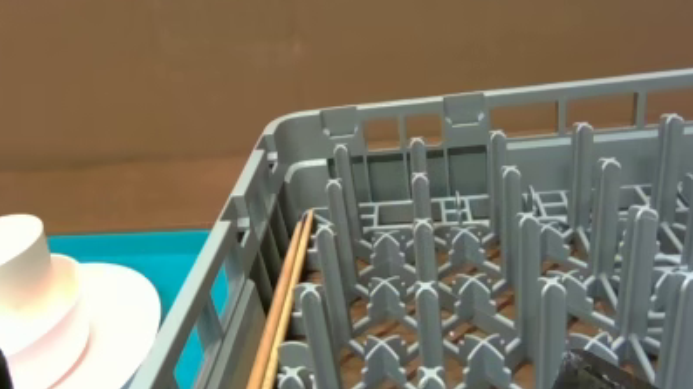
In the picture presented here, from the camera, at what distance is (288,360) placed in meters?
0.321

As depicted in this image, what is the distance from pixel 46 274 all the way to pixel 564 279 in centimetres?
32.0

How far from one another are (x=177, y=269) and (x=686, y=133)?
389mm

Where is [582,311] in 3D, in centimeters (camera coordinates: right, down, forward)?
(13.3, 6.7, 34.5)

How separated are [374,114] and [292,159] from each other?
0.076 m

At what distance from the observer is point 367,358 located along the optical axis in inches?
12.24

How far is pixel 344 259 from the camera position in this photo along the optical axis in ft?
1.301

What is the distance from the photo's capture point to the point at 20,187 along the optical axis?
676 millimetres

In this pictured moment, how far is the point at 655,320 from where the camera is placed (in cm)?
33.1

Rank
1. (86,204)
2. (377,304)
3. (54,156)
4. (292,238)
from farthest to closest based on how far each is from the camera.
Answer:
(54,156) → (86,204) → (292,238) → (377,304)

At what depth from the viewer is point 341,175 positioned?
433 mm

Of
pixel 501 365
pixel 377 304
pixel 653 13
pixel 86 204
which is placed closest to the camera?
pixel 501 365

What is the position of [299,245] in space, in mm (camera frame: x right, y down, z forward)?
(-37, 38, 431)

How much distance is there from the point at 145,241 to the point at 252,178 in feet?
0.563

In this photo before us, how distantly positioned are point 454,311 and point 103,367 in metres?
0.222

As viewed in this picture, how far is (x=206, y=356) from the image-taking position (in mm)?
277

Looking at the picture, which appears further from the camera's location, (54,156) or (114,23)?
(54,156)

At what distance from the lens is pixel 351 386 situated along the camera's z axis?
0.324 meters

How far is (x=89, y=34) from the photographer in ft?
2.031

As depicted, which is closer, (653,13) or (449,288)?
(449,288)

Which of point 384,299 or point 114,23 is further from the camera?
point 114,23

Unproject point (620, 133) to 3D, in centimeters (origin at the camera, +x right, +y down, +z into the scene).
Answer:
(19.8, -4.5, 43.6)

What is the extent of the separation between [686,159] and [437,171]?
0.172 meters
